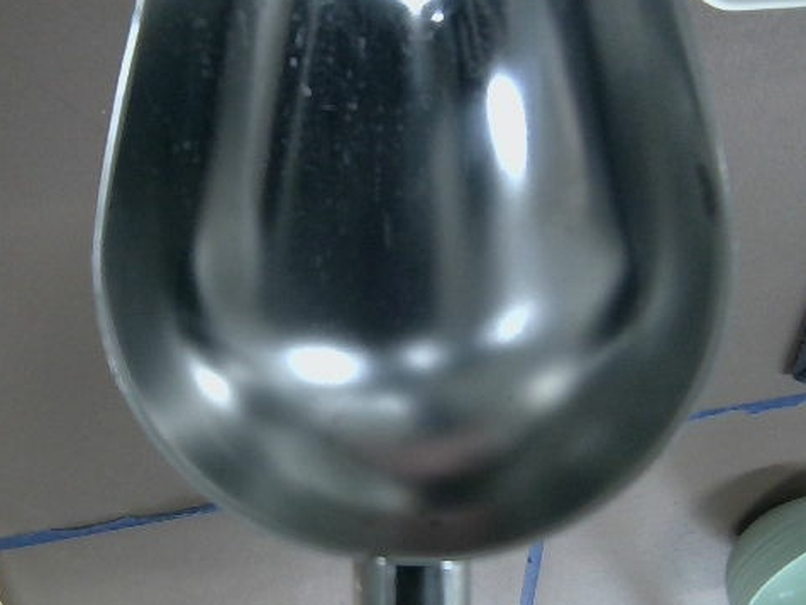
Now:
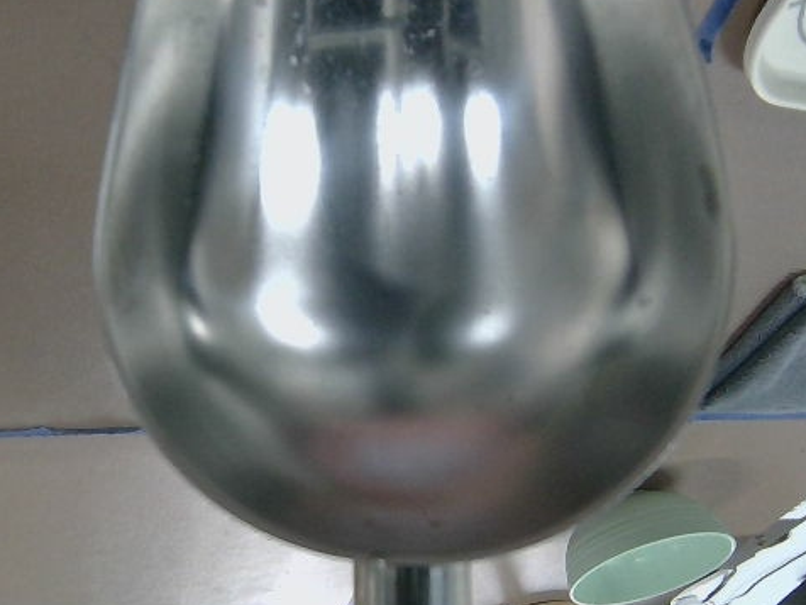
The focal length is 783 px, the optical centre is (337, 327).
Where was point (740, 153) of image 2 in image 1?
[726, 77]
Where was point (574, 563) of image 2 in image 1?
[735, 596]
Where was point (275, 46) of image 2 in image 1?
moved
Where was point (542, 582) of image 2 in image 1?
out of view
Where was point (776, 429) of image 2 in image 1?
out of view
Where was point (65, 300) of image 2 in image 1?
[113, 371]
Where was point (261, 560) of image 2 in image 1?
out of view
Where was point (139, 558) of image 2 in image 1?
out of view
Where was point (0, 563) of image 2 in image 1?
out of view
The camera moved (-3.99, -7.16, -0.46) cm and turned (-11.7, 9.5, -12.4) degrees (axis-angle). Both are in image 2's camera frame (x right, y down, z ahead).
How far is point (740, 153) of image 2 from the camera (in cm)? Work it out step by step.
Match in image 1: (726, 77)
Lens distortion: small
With the camera's turn undone = (726, 77) rotated by (11.7, -9.5, 12.4) degrees = (659, -7)
Disparity in y = -7 − 153 = -160 px
Pixels from centre = -7 − 327 = -334 px
Depth = (focal length × move down − pixels from centre × move ahead) / disparity = (783 × (-7.16) − (-334) × (-0.46)) / (-160) = (-5606.28 − 153.64) / (-160) = -5759.92 / (-160) = 36.0 cm
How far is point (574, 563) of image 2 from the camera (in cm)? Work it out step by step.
Match in image 1: (735, 596)
Lens distortion: small
With the camera's turn undone = (735, 596) rotated by (11.7, -9.5, 12.4) degrees = (526, 473)
Disparity in y = 473 − 563 = -90 px
Pixels from centre = 473 − 327 = 146 px
Depth = (focal length × move down − pixels from centre × move ahead) / disparity = (783 × (-7.16) − 146 × (-0.46)) / (-90) = (-5606.28 − (-67.16)) / (-90) = -5539.12 / (-90) = 61.5 cm
